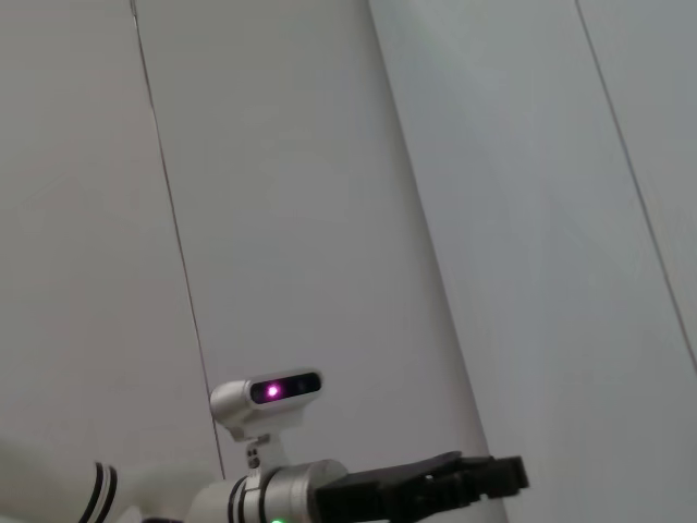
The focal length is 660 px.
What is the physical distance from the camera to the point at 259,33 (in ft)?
3.246

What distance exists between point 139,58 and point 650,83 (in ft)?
2.227

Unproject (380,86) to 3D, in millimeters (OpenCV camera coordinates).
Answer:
(39, -274, 1024)

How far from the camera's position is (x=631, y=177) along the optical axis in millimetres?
591

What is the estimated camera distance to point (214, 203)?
910 mm

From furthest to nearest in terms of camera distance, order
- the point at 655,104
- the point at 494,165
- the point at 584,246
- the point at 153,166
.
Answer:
1. the point at 153,166
2. the point at 494,165
3. the point at 584,246
4. the point at 655,104

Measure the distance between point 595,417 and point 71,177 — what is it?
70.0 centimetres

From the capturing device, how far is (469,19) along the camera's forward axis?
30.52 inches

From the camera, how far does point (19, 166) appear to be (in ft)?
2.789

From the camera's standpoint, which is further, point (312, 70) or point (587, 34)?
point (312, 70)

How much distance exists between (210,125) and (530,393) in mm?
562

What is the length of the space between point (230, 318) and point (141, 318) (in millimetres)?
112

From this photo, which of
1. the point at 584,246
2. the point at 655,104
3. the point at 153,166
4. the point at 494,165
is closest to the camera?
the point at 655,104

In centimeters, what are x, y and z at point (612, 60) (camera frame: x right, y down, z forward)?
(22.6, -17.9, 58.6)

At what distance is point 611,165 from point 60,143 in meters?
0.678

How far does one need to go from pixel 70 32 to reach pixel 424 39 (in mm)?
483

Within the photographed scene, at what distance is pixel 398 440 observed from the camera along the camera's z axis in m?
0.903

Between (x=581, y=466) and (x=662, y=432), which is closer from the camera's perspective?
(x=662, y=432)

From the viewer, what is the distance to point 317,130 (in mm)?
977

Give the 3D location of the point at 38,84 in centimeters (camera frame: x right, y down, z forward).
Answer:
(-42.0, -23.8, 88.3)

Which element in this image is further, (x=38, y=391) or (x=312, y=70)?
(x=312, y=70)

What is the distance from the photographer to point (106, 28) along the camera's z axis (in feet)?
3.041

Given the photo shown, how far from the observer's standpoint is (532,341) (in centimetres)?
78.0
